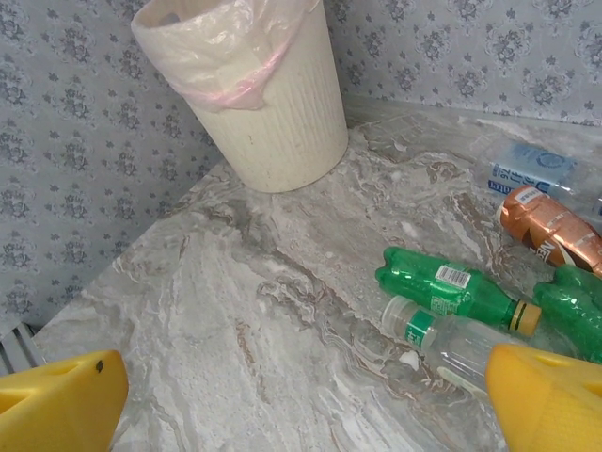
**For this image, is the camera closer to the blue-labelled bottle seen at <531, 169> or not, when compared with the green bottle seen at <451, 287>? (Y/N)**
N

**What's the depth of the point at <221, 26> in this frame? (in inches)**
16.1in

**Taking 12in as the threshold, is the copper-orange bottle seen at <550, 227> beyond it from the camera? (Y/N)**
Y

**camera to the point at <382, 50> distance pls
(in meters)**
0.672m

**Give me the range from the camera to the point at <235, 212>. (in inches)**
25.2in

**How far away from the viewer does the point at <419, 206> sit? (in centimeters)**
52.1cm

